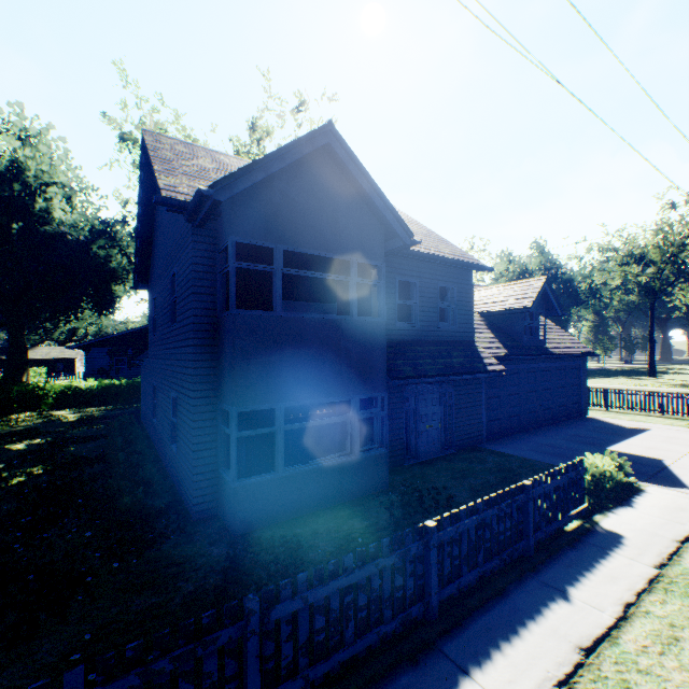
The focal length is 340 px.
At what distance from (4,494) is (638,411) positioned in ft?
90.6

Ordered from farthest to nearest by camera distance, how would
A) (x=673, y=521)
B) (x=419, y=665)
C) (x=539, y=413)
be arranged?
1. (x=539, y=413)
2. (x=673, y=521)
3. (x=419, y=665)

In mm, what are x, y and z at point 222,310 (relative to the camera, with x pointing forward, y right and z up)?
(7941, -2817, 782)

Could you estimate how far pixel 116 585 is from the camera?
5.49 metres

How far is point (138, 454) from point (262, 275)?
7.10m

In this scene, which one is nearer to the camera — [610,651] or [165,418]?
[610,651]

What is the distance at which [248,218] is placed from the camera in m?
7.27

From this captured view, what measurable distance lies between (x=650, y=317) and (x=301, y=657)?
55.1 meters

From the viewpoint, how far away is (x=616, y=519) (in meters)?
7.15

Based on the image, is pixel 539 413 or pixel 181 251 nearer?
pixel 181 251

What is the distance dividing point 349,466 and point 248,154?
30.4 metres

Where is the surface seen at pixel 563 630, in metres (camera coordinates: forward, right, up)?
(4.35, 2.76, -3.61)

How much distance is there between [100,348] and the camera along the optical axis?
1198 inches

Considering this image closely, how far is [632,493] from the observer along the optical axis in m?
8.41

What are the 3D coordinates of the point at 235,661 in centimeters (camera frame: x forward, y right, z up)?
(324, -103, -298)

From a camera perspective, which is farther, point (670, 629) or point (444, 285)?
point (444, 285)

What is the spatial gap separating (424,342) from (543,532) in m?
6.48

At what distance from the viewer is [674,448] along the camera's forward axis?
12461mm

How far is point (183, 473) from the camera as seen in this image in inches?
336

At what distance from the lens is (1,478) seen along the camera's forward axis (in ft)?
34.1

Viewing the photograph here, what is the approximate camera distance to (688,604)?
15.6 feet

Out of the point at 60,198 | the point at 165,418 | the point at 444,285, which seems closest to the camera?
the point at 165,418

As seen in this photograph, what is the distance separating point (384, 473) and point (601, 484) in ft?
16.8
